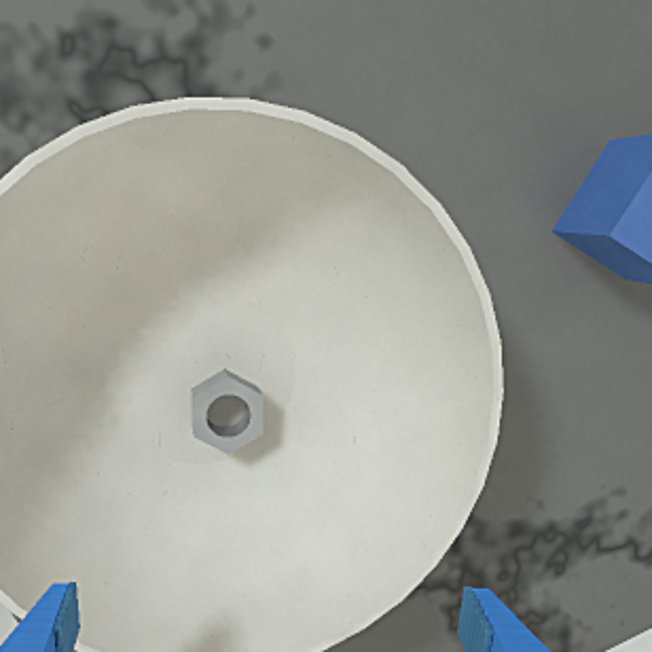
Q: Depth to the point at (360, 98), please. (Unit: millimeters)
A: That's 280 millimeters.
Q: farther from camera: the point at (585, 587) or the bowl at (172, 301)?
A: It would be the point at (585, 587).
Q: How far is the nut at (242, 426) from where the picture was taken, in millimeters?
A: 276 millimeters or so.
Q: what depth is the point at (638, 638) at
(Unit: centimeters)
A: Estimated at 35 centimeters.
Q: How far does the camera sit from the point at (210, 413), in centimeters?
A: Close to 28 centimeters.
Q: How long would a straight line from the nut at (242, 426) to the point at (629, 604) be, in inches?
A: roughly 8 inches
